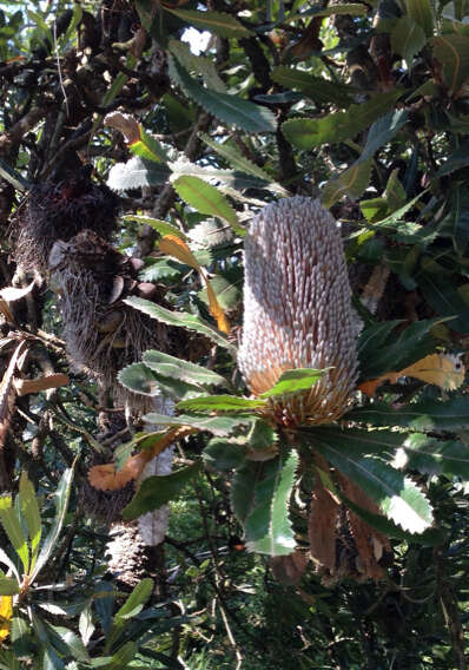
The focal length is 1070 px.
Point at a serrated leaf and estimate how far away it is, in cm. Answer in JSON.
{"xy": [380, 484], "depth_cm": 65.3}
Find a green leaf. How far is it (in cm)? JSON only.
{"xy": [339, 123], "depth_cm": 77.5}
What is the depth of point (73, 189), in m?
0.990
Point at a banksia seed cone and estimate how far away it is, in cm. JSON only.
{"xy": [297, 310], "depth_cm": 69.0}
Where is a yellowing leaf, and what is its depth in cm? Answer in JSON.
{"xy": [132, 464], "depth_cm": 71.7}
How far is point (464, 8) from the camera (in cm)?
86.6
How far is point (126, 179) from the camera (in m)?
0.807
